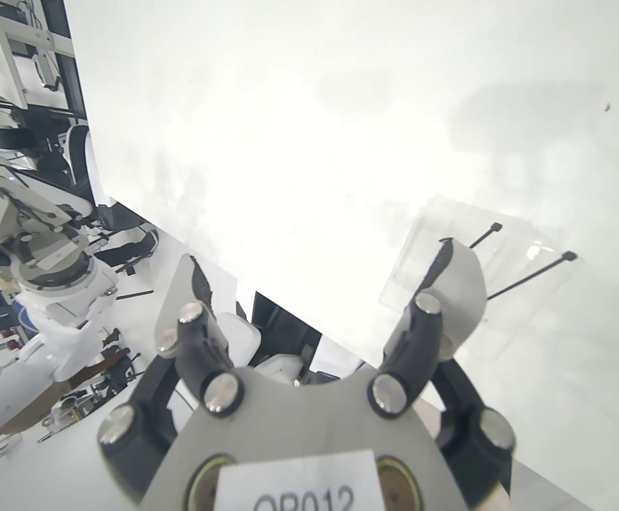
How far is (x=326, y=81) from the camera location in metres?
0.206

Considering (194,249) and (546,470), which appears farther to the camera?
(194,249)

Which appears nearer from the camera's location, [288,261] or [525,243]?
[525,243]

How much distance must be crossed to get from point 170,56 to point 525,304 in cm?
50.0

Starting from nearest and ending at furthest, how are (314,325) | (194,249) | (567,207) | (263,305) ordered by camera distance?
(567,207), (314,325), (194,249), (263,305)

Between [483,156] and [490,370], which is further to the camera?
[490,370]

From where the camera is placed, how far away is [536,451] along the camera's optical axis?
0.203 m

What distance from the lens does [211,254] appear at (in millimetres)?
382

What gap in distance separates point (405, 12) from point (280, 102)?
0.130m

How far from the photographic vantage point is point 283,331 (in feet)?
2.876

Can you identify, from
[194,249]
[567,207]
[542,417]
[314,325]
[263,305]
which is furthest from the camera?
[263,305]

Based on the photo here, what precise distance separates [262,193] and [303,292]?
14.3 cm

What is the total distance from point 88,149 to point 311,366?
1.883 metres

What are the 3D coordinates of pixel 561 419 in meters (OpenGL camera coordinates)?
(0.216, -0.153, -0.186)

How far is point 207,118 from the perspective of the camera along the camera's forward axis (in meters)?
0.297

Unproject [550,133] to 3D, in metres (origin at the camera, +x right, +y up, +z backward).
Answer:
(0.159, 0.074, -0.145)

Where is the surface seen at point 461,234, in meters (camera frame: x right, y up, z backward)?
(0.128, 0.009, -0.187)

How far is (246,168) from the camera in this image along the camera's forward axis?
0.943 ft

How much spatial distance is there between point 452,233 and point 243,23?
0.304 meters

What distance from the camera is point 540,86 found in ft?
0.463

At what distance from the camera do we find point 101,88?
0.414 meters

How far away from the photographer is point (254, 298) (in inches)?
34.40

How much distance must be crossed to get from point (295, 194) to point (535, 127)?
8.10 inches
